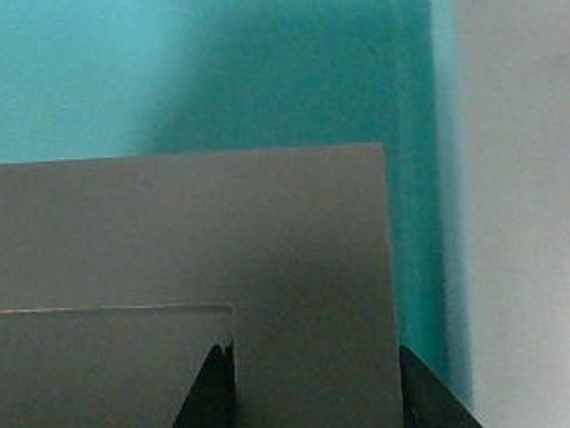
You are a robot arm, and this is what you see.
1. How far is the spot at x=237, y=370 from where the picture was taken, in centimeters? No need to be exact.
9 centimeters
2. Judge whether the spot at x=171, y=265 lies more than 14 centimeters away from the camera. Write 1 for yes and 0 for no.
0
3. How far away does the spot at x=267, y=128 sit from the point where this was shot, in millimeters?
240 millimeters
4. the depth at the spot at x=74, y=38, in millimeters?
257 millimeters
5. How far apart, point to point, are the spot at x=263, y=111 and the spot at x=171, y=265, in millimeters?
155 millimeters
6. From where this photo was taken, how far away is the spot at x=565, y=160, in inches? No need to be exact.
9 inches
